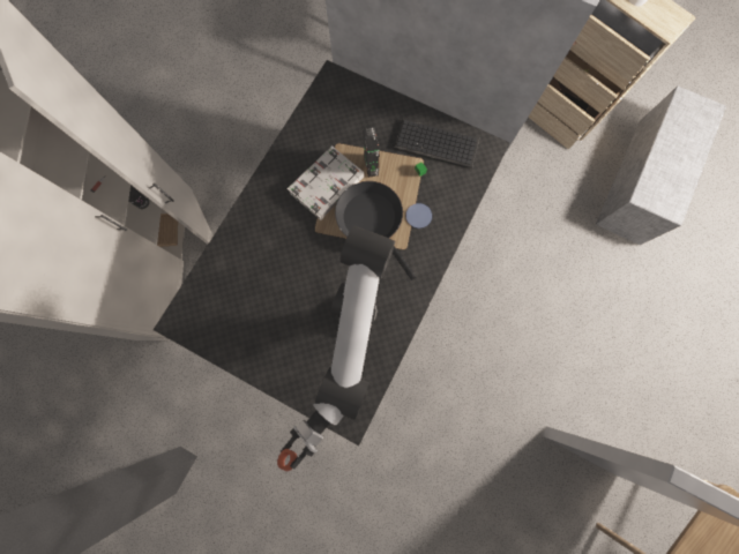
[request] Compare the book at (326, 182) with pixel (725, 306): which one is closer to the camera?
[reply] the book at (326, 182)
[request] The coaster at (418, 216) is how far from the camera? No need to be exact.
[reply] about 1.5 m
[request] Depth reading at pixel (383, 320)? No need to be exact.
[reply] about 1.4 m
[request] Let me know how far beyond the box at (371, 151) pixel (98, 404) sits along the viewing direction. No need to be exact.
[reply] about 0.7 m
[request] How far from the camera would you say the pan at (372, 212) is? No need to be exact.
[reply] about 1.5 m
